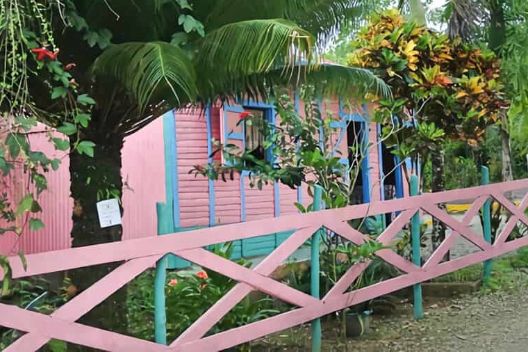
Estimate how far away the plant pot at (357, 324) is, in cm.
629.3
